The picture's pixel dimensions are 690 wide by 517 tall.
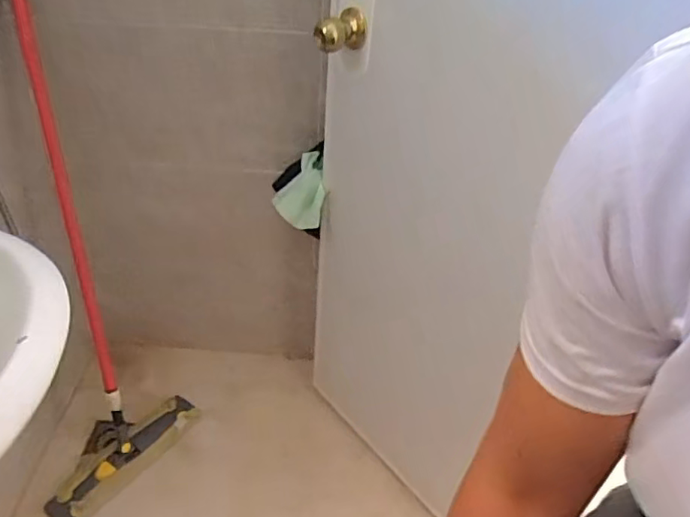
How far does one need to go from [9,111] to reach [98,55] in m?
0.295

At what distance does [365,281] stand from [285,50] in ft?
1.764

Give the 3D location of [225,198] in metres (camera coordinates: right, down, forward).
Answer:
(-0.270, -0.135, 1.272)

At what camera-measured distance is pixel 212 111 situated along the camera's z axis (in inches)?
44.61

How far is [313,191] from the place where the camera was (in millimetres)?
1101

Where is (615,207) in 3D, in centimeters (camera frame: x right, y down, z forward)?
(10.8, -2.0, 23.6)

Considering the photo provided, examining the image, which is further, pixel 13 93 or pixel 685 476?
pixel 13 93

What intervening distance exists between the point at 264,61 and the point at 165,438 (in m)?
0.883

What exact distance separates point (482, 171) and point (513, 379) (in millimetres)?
929

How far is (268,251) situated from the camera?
4.626ft

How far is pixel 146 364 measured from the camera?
1456 mm

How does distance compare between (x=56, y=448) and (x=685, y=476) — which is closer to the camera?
(x=685, y=476)

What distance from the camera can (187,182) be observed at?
1.242 meters

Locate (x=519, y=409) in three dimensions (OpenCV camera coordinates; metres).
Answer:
(0.114, 0.100, 0.384)

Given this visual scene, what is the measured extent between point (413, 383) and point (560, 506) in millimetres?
1107

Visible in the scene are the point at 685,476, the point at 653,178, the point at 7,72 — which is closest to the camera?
the point at 653,178

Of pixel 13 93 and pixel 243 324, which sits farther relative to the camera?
pixel 243 324

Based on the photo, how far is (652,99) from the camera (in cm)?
22.6

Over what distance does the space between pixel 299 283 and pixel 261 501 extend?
0.532m

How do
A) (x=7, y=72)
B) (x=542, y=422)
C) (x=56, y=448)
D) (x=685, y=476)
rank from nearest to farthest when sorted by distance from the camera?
(x=685, y=476) → (x=542, y=422) → (x=7, y=72) → (x=56, y=448)

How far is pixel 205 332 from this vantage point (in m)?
1.508

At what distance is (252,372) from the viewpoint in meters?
1.559

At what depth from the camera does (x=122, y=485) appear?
4.010 ft
